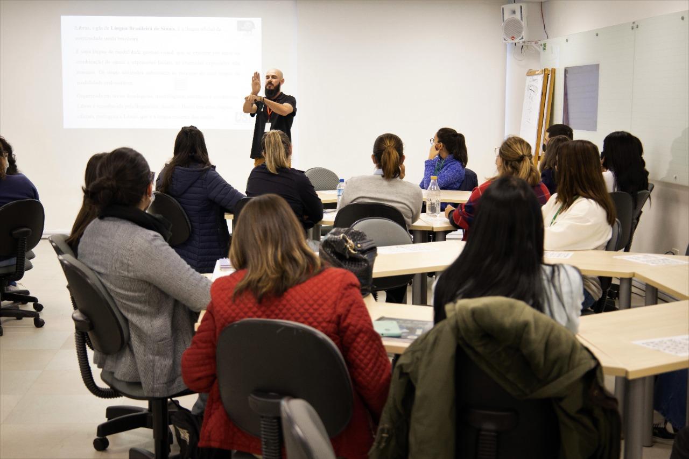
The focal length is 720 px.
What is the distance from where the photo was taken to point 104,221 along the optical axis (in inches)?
103

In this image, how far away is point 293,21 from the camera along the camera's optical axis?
8281 mm

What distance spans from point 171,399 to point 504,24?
6.61 metres

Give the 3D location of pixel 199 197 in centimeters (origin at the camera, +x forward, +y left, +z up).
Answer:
(466, 94, 21)

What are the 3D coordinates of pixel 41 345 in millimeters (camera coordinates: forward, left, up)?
(4645, 1962, -753)

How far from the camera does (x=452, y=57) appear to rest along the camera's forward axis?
8.50 metres

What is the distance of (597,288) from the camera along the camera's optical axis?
3.53m

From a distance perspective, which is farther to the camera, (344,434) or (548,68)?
(548,68)

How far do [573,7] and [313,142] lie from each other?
126 inches

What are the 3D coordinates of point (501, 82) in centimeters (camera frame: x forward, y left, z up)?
(860, -189, 177)

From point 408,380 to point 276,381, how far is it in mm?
389

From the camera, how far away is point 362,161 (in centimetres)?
855

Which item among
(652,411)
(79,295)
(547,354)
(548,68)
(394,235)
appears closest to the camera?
(547,354)

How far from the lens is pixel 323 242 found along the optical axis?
2.78 meters

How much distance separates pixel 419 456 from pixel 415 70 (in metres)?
7.23

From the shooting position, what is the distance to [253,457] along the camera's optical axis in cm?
214

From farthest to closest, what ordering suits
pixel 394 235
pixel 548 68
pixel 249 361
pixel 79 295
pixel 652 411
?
pixel 548 68, pixel 394 235, pixel 652 411, pixel 79 295, pixel 249 361

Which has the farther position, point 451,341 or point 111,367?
point 111,367

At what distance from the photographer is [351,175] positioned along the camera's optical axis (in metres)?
8.52

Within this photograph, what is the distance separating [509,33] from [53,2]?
204 inches

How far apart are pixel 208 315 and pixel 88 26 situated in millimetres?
7018

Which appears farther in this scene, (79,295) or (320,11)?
(320,11)

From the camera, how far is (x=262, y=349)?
190cm
